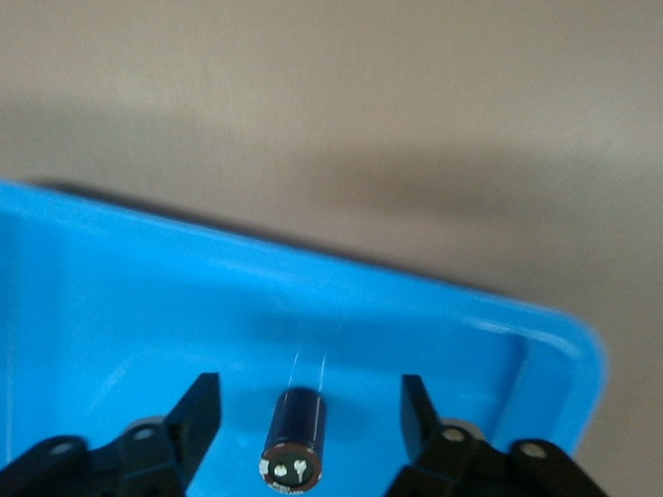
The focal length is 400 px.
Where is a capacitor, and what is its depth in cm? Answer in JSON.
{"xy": [296, 439], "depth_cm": 19.4}
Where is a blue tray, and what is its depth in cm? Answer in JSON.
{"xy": [123, 310], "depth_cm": 22.5}
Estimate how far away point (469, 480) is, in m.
0.10
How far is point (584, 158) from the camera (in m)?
0.20
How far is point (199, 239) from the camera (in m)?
0.18
